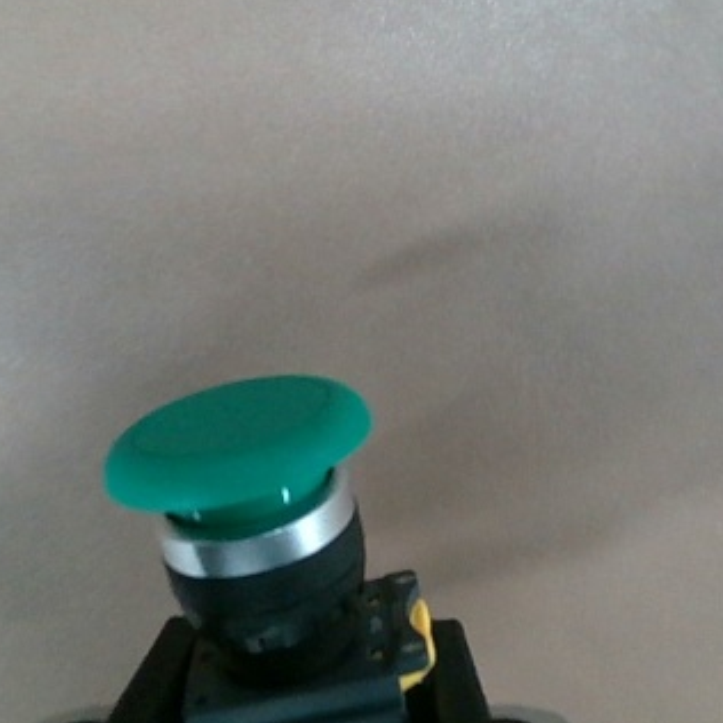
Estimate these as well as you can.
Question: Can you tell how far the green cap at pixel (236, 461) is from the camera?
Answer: 0.120 meters.

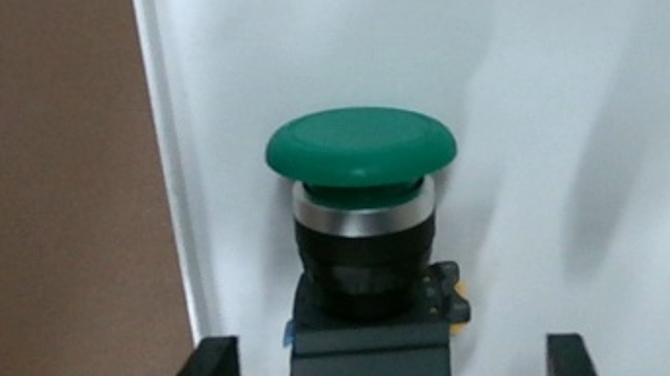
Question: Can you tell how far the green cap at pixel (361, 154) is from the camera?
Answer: 0.184 meters.

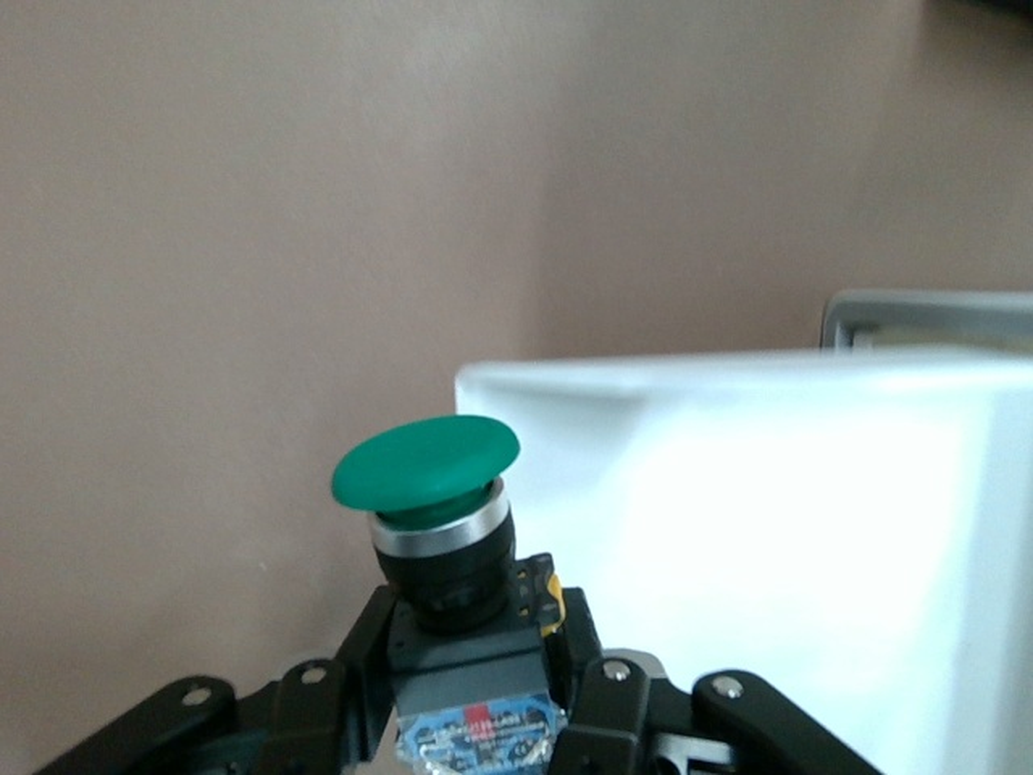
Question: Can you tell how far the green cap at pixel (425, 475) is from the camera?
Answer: 0.119 meters.

